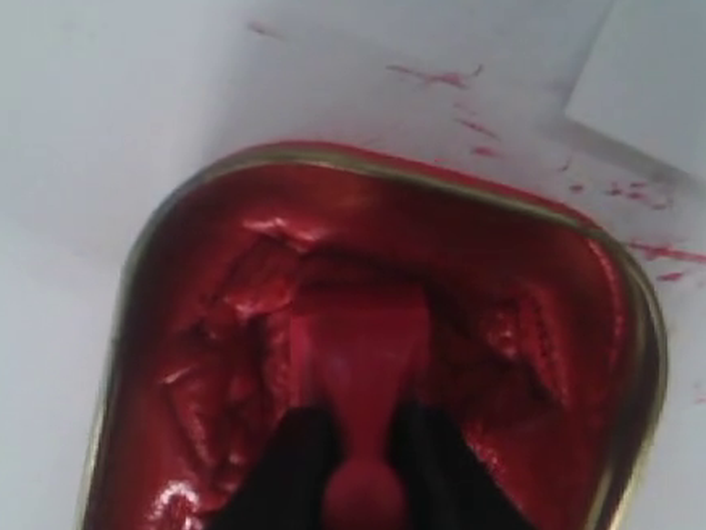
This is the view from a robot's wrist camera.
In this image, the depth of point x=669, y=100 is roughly 14 cm.
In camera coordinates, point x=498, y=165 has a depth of 14 cm.
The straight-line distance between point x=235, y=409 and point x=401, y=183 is 5 cm.
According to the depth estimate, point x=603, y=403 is 14 cm from the camera.
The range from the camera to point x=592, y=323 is 14 cm.
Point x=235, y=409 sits 13 cm from the camera.
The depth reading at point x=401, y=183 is 13 cm.
